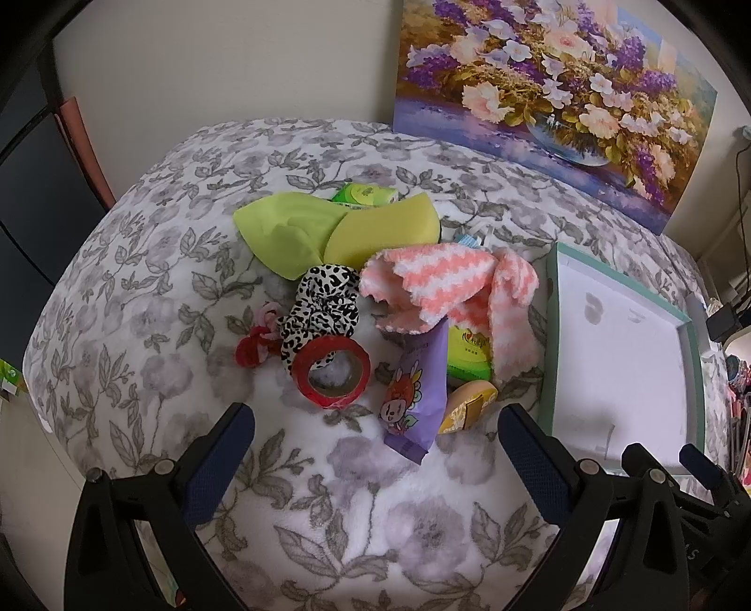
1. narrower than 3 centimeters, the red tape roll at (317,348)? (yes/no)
No
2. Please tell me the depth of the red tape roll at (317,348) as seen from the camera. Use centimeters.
19.8
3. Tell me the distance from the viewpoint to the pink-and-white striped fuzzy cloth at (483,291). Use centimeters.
20.7
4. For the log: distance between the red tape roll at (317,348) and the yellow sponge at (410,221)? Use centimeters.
12.4
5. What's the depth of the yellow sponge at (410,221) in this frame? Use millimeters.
221
